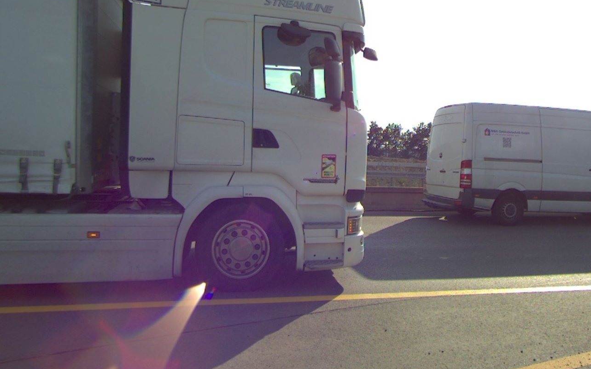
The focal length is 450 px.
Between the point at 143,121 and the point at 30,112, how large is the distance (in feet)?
3.14

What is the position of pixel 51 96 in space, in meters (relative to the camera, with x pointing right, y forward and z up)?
(-2.27, 4.37, 0.80)

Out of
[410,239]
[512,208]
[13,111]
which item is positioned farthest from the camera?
[512,208]

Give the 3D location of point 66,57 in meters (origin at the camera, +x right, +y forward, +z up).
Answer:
(-2.27, 4.62, 1.22)

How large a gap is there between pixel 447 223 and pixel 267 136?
5885 mm

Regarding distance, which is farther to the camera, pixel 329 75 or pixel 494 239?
pixel 494 239

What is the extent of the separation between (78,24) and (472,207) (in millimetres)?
7856

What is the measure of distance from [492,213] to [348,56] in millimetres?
6332

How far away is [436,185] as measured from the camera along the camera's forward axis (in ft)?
31.0

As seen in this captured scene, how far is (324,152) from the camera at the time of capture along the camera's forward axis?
4890 mm

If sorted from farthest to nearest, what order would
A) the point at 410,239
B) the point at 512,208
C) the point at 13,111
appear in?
the point at 512,208, the point at 410,239, the point at 13,111

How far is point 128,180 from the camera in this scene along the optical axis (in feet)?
15.2

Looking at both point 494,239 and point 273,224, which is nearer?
point 273,224

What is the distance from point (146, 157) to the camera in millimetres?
4565

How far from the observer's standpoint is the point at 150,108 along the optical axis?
4.53m

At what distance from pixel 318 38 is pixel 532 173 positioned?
700cm

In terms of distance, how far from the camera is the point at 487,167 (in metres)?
9.39

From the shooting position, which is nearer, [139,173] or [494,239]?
[139,173]

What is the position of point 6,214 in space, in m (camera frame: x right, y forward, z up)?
(-2.61, 4.35, -0.26)

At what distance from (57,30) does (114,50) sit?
526 millimetres

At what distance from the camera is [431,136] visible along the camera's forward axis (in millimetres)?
9617

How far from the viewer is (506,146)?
31.1ft

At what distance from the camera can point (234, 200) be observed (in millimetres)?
5022
